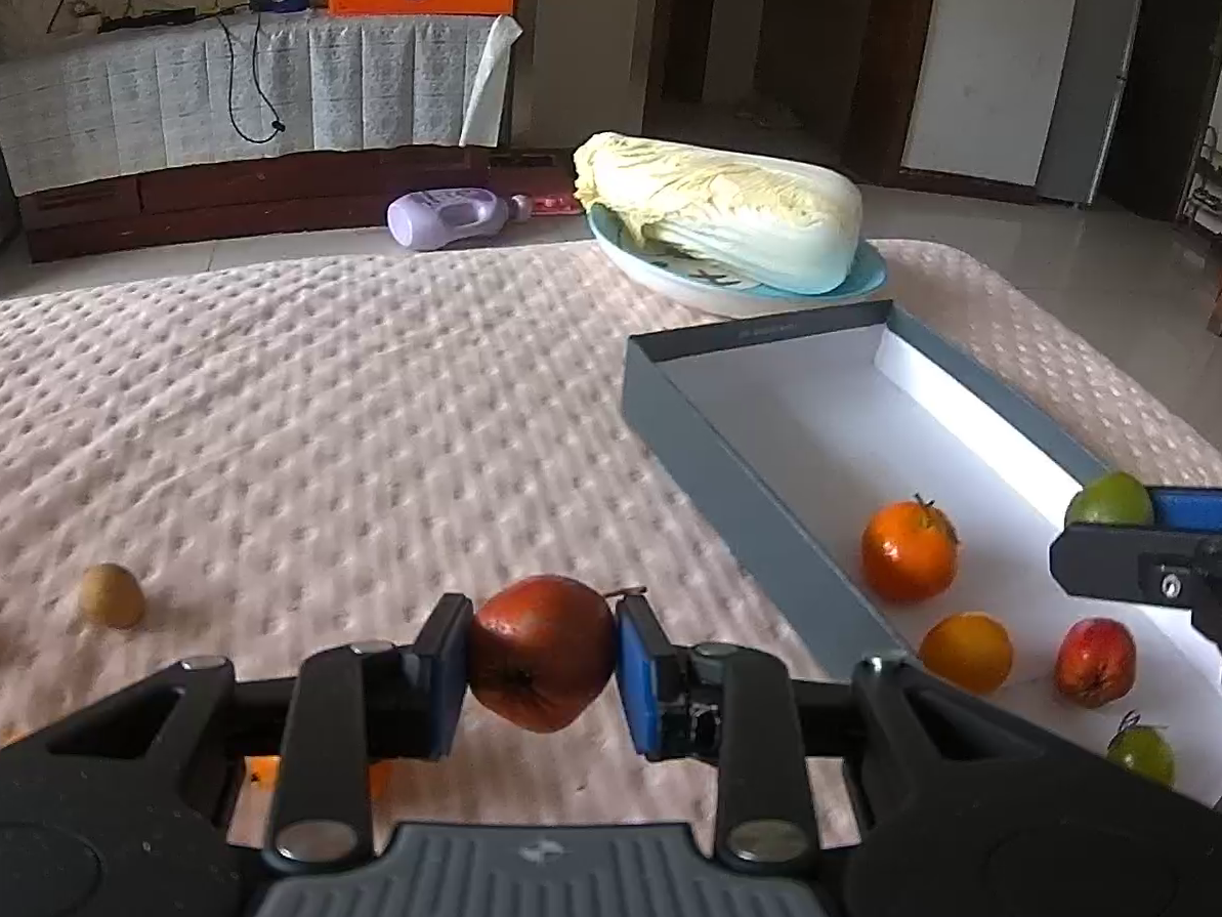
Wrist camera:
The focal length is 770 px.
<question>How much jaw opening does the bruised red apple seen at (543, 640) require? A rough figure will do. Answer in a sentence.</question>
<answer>It measures about 28 millimeters.</answer>
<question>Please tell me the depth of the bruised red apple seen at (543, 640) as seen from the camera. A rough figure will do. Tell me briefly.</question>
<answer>Close to 135 millimeters.</answer>
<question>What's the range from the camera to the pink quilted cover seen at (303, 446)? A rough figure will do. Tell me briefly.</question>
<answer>Depth: 332 millimeters.</answer>
